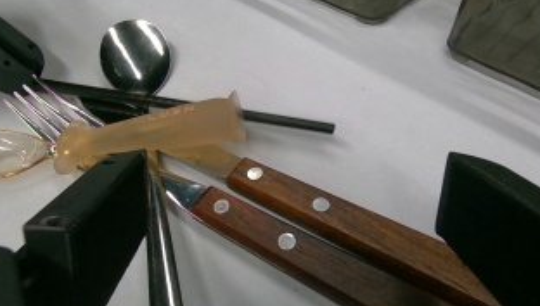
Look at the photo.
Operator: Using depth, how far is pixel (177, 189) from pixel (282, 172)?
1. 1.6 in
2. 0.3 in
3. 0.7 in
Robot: 1. 1.6 in
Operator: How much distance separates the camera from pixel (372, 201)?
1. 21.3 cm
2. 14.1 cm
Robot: 2. 14.1 cm
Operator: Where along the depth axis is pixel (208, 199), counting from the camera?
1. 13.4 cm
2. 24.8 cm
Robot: 1. 13.4 cm
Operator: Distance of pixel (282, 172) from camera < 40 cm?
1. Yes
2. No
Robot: 1. Yes
